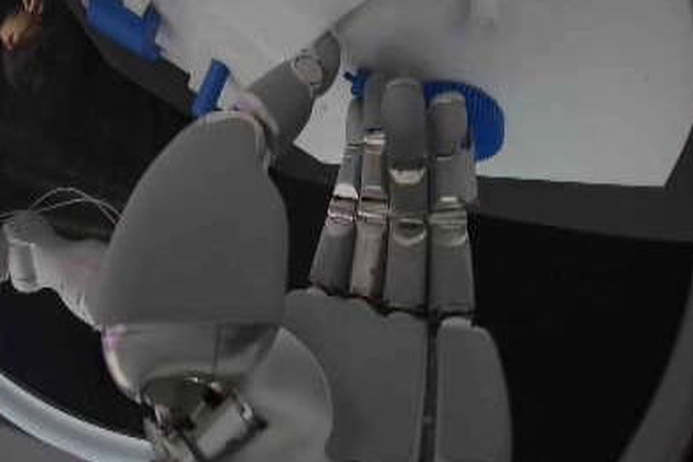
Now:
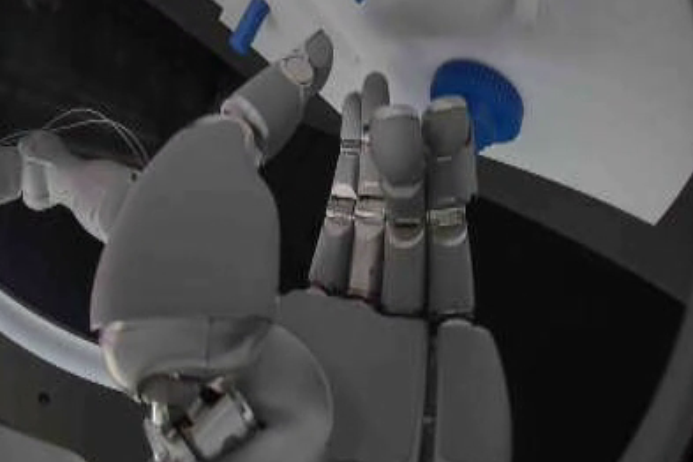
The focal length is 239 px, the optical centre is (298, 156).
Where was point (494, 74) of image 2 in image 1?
[465, 89]
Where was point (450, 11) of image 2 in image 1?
[405, 34]
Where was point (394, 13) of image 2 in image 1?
[349, 51]
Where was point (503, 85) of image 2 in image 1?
[477, 98]
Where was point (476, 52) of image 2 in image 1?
[442, 70]
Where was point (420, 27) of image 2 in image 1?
[378, 59]
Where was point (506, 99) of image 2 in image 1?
[483, 112]
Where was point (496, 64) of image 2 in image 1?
[465, 77]
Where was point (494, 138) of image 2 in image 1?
[476, 156]
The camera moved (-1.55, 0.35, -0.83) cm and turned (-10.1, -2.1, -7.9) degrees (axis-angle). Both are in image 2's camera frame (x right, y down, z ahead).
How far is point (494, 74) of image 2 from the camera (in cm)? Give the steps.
Match in image 1: (465, 89)
Lens distortion: too large to triangulate
Depth by eye ≈ 9.9 cm
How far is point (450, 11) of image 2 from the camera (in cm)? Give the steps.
Match in image 1: (405, 34)
Lens distortion: too large to triangulate
Depth by eye ≈ 9.3 cm
